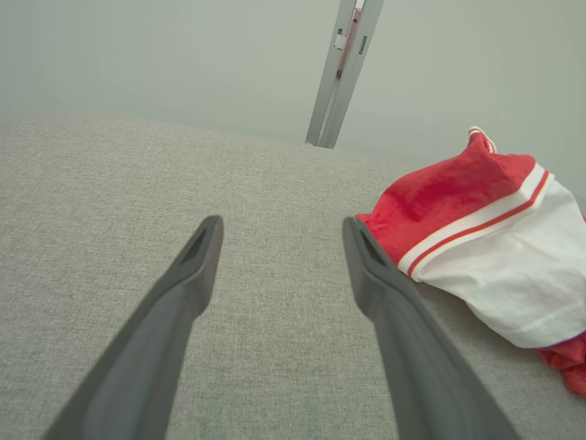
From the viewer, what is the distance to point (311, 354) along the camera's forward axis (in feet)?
0.618

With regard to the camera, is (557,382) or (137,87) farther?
(137,87)

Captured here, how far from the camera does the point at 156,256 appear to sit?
213mm

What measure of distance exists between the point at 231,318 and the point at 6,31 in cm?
79.9

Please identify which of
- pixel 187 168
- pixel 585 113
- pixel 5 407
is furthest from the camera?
pixel 585 113

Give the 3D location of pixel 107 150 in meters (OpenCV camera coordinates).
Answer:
(-0.201, -0.076, 0.307)

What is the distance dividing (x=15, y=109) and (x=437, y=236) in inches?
35.70

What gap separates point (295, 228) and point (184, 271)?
19.2cm

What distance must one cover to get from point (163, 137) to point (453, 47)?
643 millimetres

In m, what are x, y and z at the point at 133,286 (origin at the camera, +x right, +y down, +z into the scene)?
(-0.105, 0.044, 0.192)

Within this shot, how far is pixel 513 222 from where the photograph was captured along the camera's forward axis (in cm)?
20.1

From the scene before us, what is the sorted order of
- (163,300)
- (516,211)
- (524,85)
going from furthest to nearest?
(524,85)
(516,211)
(163,300)

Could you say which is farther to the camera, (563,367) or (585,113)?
(585,113)

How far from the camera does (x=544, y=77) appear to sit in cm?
70.3

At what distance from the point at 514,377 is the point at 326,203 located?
19.8 centimetres

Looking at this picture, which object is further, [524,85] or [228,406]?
[524,85]

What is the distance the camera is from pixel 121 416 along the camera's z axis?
52mm

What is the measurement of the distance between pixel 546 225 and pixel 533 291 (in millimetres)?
57

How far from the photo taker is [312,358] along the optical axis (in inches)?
7.34

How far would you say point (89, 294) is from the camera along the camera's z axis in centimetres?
18.1

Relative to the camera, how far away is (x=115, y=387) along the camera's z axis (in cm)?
5.4

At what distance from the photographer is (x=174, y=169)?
30.3 cm

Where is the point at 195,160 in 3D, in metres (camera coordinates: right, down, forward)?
(-0.110, -0.067, 0.326)
